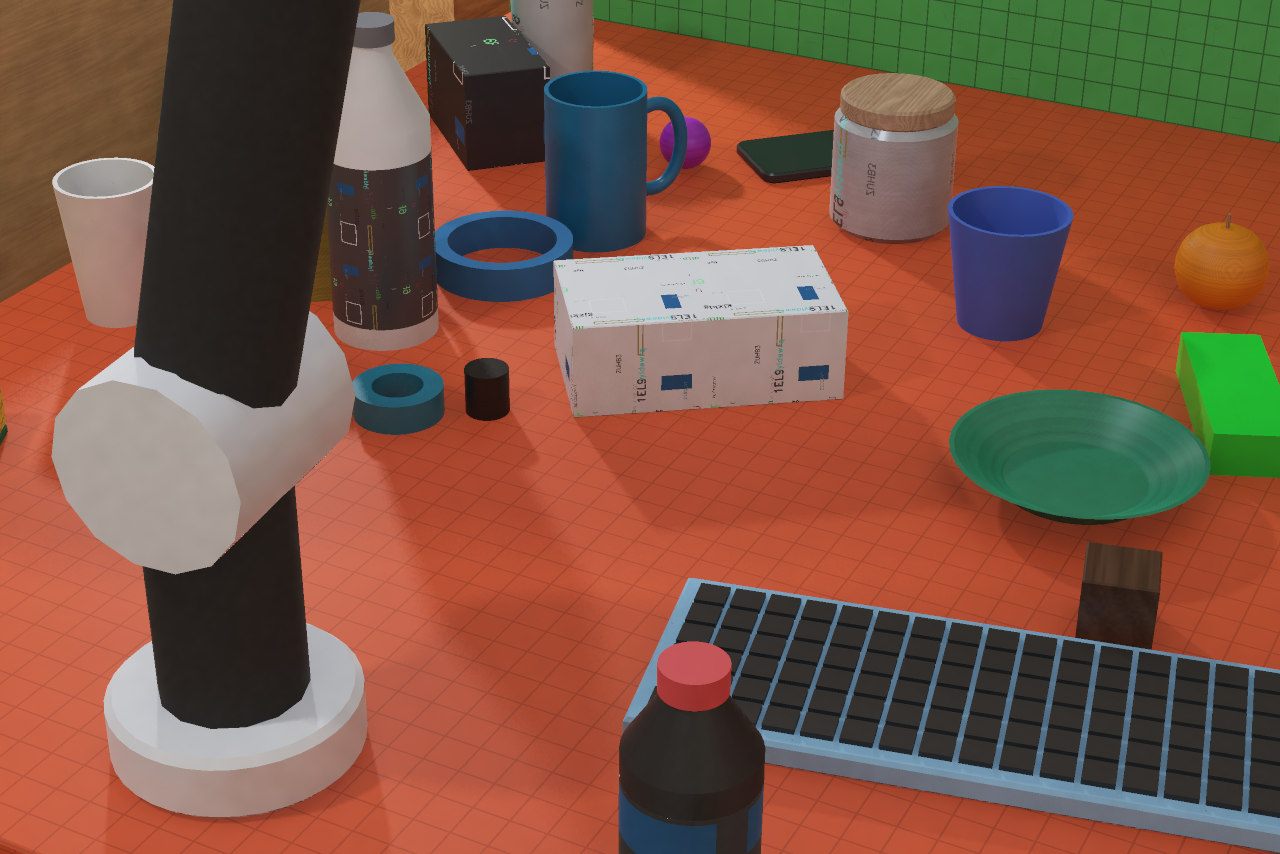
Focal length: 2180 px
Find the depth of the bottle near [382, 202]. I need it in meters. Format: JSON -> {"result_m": 1.37}
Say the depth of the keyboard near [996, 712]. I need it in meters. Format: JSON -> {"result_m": 1.06}
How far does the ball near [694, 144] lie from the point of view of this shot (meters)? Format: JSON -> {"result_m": 1.66}
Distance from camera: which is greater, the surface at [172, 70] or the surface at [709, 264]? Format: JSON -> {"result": "surface at [709, 264]"}
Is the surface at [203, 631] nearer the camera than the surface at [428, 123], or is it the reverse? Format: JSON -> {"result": "surface at [203, 631]"}
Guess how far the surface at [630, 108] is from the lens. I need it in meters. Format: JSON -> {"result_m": 1.51}
